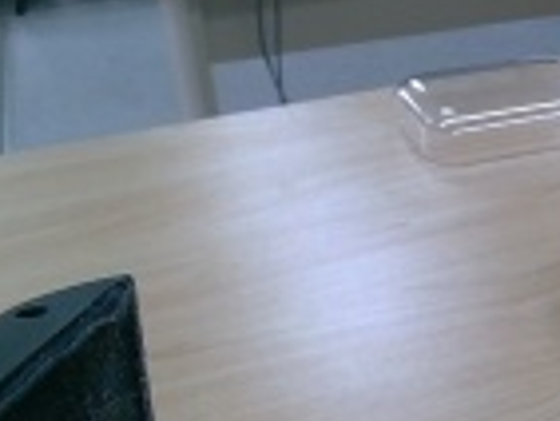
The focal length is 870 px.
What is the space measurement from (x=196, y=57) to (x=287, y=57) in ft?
0.55

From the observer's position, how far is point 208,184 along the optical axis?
53.2cm

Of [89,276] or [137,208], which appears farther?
[137,208]

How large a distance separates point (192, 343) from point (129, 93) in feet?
7.07

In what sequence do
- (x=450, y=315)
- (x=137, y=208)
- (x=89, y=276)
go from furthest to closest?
(x=137, y=208) > (x=89, y=276) > (x=450, y=315)

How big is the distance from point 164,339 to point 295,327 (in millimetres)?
59

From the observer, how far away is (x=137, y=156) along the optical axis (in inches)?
22.68

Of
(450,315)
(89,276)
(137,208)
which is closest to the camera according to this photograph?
(450,315)

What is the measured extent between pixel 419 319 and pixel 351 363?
0.132 feet

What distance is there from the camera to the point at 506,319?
37.8 centimetres

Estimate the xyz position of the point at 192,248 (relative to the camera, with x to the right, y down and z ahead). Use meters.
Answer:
(-0.043, 0.021, 0.472)

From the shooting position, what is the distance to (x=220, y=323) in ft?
1.35

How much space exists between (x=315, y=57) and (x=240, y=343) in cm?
137.1

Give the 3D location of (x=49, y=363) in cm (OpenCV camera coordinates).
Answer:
(-2.0, 1.4, 8.1)

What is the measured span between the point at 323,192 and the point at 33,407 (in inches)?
16.93

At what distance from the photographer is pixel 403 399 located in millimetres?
345

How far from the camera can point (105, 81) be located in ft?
8.50

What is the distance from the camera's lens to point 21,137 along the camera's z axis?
234.0 cm

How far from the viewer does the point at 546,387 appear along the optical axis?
33.6cm

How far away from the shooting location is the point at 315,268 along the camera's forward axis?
43.8cm

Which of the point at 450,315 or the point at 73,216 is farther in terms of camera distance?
the point at 73,216

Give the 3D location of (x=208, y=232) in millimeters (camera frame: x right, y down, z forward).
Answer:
(-35, 13, 483)
